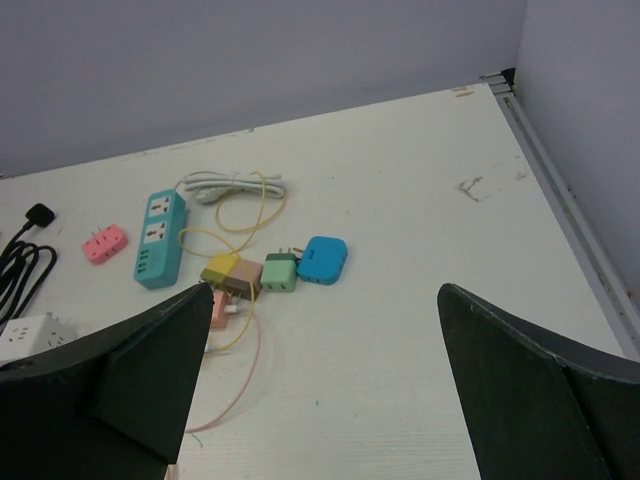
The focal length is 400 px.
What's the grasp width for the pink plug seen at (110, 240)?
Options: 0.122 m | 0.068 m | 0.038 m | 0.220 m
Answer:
0.068 m
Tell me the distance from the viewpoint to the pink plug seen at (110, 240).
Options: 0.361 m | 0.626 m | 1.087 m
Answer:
0.626 m
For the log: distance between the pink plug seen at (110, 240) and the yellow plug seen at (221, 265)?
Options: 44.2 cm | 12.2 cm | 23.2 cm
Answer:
23.2 cm
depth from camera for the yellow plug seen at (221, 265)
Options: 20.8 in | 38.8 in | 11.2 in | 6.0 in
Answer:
20.8 in
